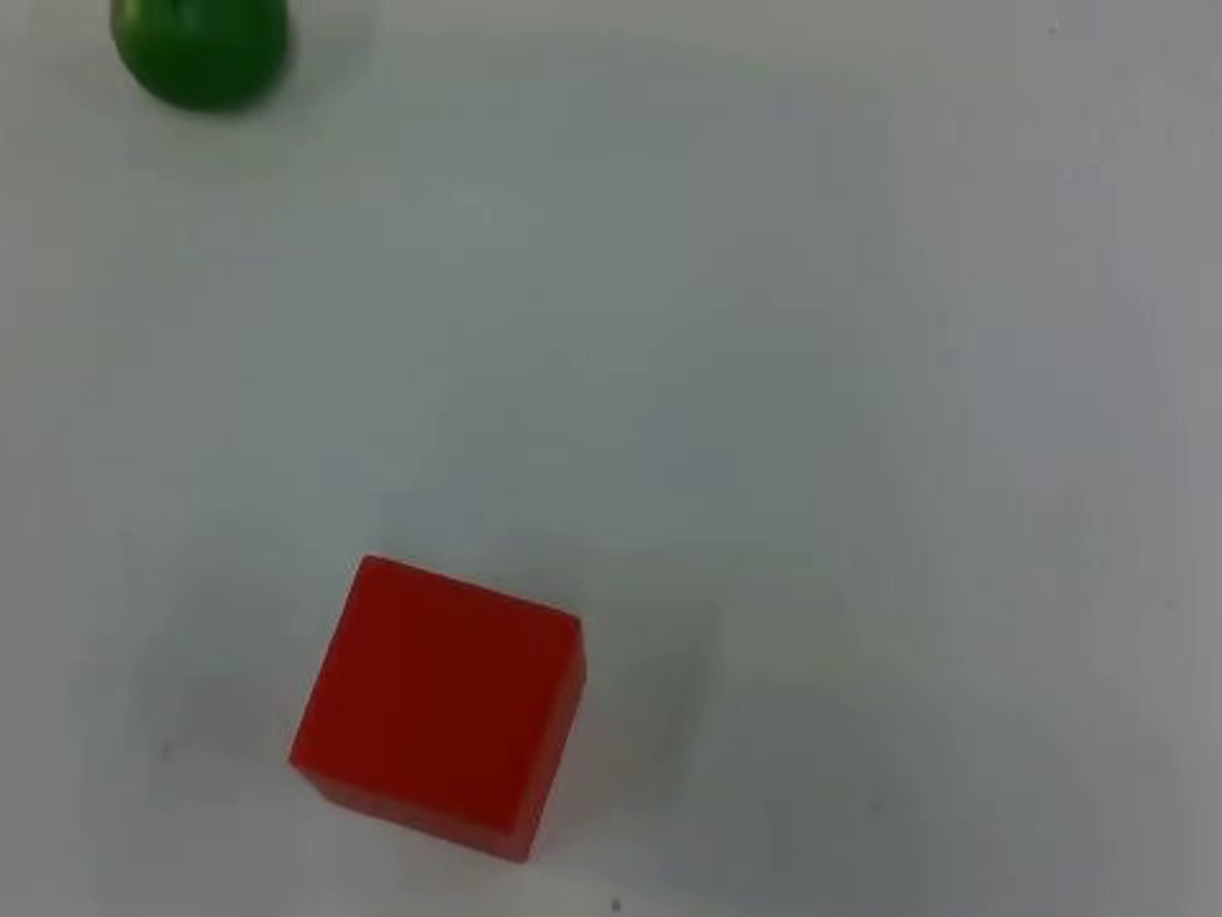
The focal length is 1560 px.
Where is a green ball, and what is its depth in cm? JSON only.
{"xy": [201, 47], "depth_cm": 40.0}
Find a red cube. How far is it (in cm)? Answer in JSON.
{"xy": [436, 705], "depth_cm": 32.2}
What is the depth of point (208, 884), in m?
0.365
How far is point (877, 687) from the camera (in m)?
0.370
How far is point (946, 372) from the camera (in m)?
0.392
